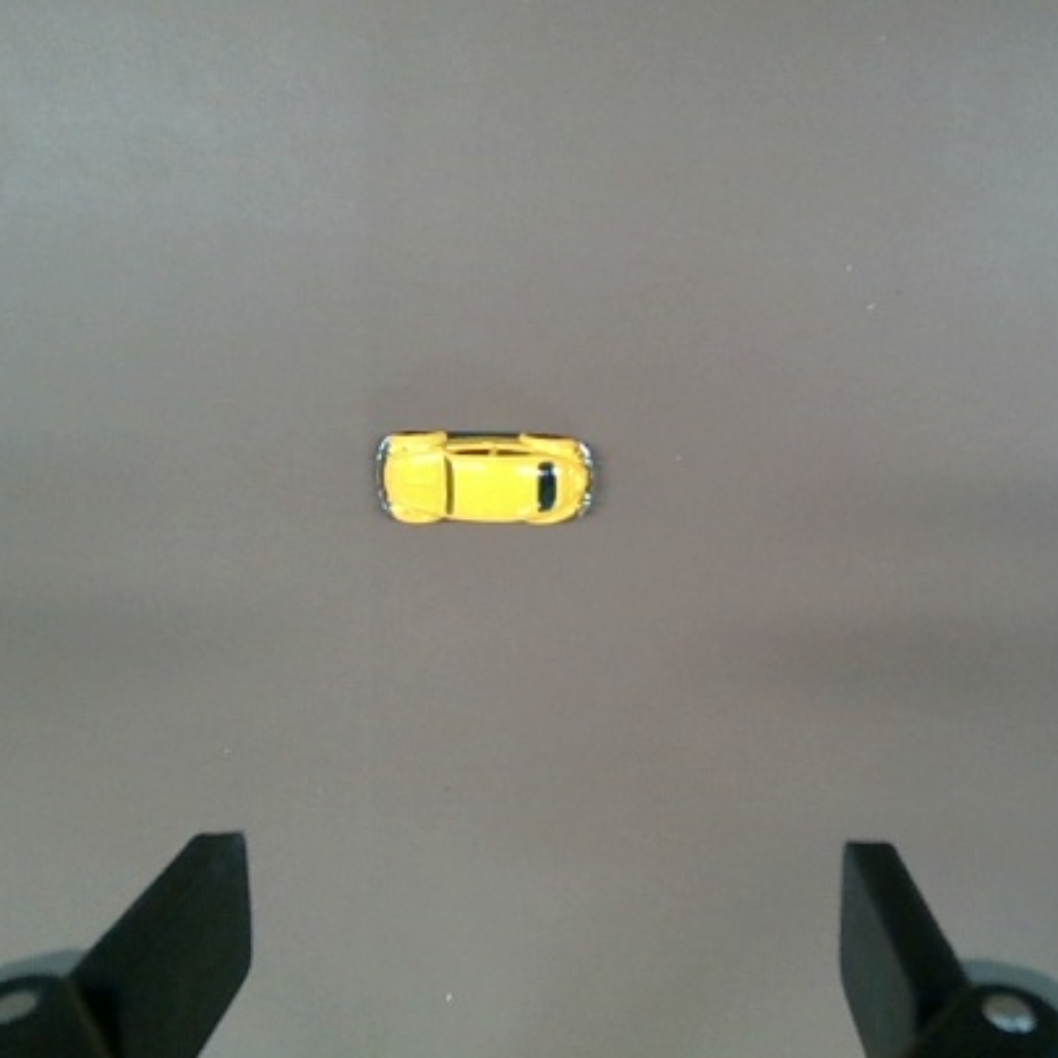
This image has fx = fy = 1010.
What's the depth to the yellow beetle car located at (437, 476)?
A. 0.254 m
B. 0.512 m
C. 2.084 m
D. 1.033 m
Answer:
B
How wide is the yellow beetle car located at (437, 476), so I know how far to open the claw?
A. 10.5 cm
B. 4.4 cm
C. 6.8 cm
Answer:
B
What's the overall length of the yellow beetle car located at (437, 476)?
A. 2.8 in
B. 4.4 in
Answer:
B
